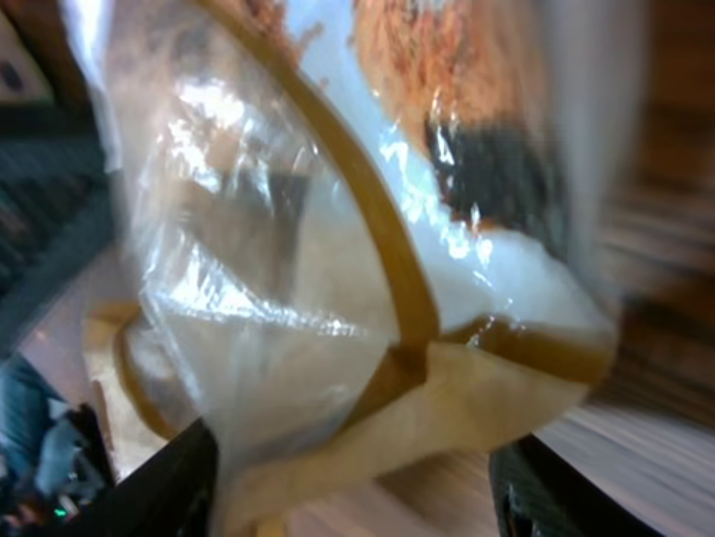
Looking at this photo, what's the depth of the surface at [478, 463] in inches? 4.9 inches
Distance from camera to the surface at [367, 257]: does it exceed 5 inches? No
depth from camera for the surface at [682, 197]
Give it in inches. 2.7 inches
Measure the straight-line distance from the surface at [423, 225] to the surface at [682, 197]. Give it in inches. 1.7 inches
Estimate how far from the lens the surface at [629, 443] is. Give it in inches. 3.6 inches
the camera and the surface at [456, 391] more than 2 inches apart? Yes
